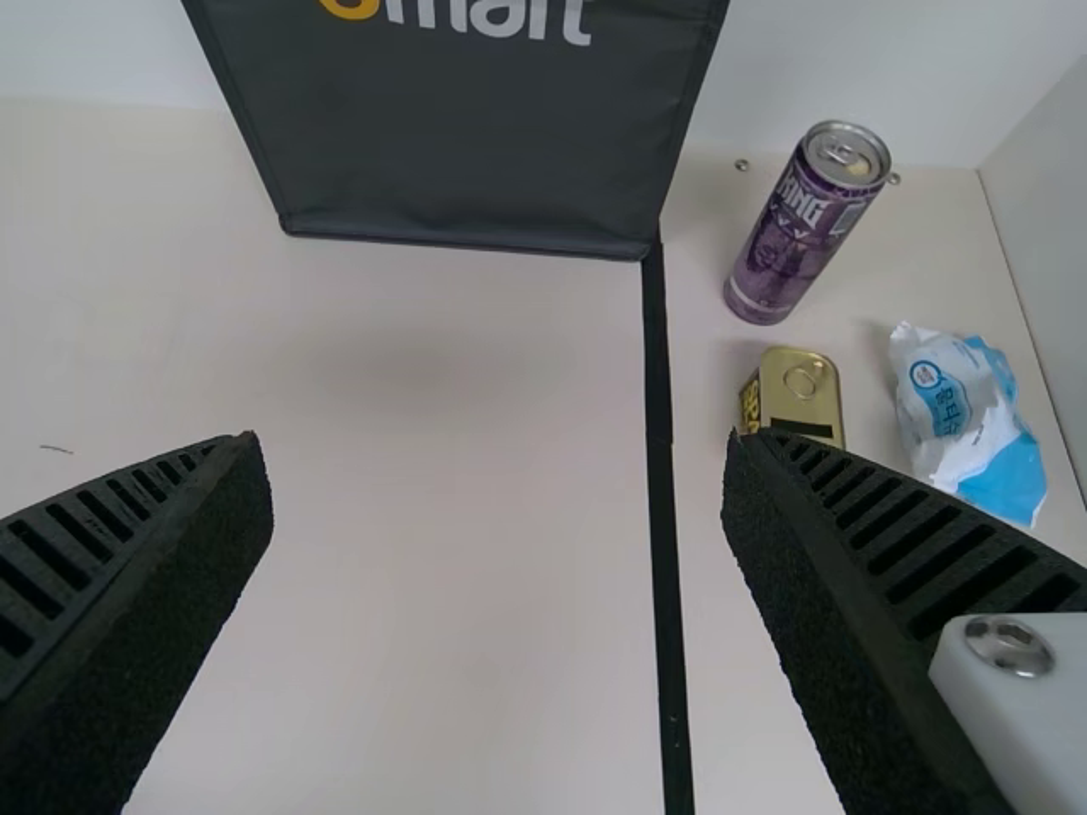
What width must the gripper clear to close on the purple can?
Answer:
About 0.057 m, judging by the image.
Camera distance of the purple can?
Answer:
Around 0.421 m.
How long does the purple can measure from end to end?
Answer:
It's about 0.155 m long.
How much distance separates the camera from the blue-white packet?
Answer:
0.434 m, roughly.
